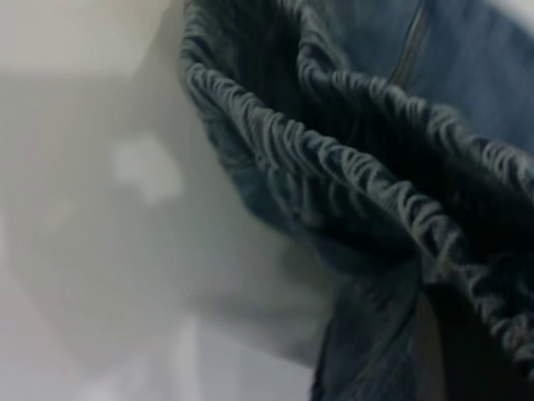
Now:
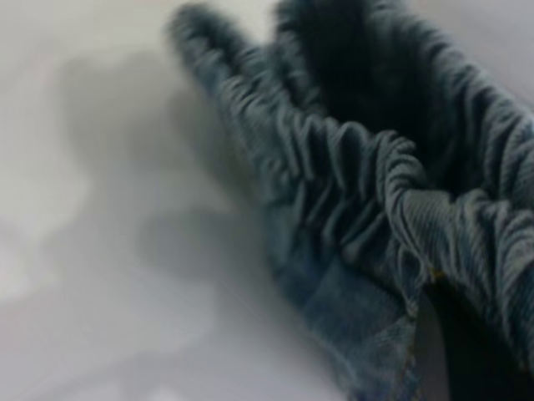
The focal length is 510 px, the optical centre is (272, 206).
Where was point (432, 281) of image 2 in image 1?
moved
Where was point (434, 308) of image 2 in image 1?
on the gripper
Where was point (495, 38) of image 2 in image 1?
out of view
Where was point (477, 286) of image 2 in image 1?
moved
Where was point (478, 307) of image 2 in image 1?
on the gripper
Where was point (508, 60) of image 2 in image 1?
out of view
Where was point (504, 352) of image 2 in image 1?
on the gripper
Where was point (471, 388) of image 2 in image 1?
on the gripper
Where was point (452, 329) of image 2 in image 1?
on the gripper
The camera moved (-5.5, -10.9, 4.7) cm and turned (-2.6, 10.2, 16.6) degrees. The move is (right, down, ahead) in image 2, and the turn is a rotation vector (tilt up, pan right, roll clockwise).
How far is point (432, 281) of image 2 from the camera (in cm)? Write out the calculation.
Match in image 1: it moved, so can't triangulate
Depth by eye: about 12.5 cm
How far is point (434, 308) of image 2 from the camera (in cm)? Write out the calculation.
Match in image 1: it moves with the camera, so can't triangulate
Depth by eye: about 11.3 cm
